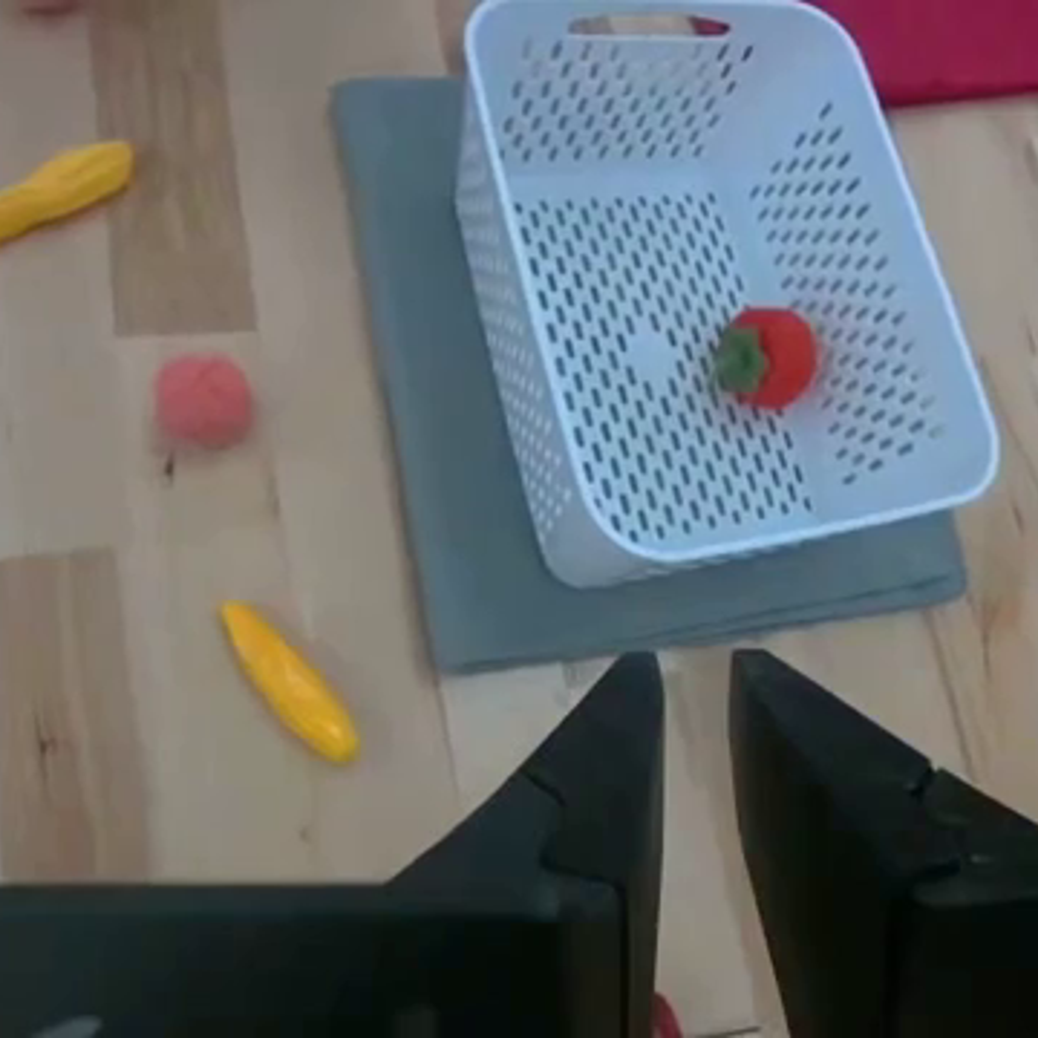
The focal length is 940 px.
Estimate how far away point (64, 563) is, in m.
0.29
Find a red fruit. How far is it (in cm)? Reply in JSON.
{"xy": [765, 358], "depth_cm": 35.3}
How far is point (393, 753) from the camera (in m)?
0.31
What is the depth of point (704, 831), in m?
0.33
